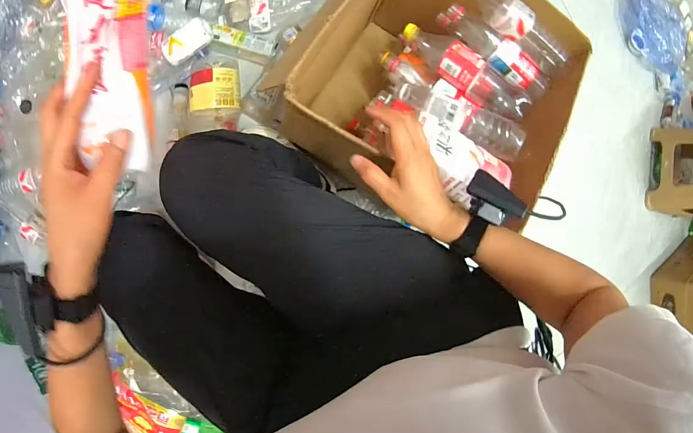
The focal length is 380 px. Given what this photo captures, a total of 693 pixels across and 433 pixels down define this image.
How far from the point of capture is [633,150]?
101.2 cm

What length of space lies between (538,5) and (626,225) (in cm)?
96.1

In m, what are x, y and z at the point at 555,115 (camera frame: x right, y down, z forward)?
(0.331, -0.146, 0.512)

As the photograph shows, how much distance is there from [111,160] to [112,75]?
65 millimetres

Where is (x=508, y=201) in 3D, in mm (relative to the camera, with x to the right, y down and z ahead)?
(170, -11, 370)

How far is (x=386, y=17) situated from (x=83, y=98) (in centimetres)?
70.3

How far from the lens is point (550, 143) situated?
1.611 feet

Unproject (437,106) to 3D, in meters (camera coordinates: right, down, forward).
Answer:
(0.139, -0.164, 0.542)

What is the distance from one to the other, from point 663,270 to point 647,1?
1054 millimetres

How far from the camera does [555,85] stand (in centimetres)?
54.2

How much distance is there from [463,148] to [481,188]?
14.5cm

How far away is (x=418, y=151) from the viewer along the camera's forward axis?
0.389 metres

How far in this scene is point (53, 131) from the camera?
201mm

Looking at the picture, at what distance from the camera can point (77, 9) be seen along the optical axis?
0.176 m

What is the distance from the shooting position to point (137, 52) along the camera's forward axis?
0.238 m

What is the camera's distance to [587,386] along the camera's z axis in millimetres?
167

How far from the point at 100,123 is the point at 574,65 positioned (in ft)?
2.137

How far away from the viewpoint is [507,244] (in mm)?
372
